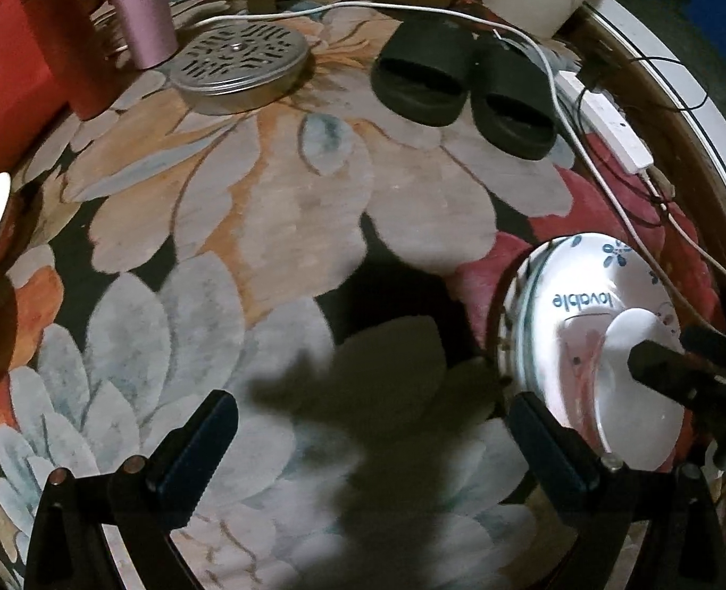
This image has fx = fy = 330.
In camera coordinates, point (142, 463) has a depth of 6.6 cm.
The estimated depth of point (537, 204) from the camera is 26.4 cm.
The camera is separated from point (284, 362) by 19.8 cm.
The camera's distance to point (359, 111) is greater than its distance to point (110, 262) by 6.7 cm.
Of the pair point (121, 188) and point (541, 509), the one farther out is point (121, 188).
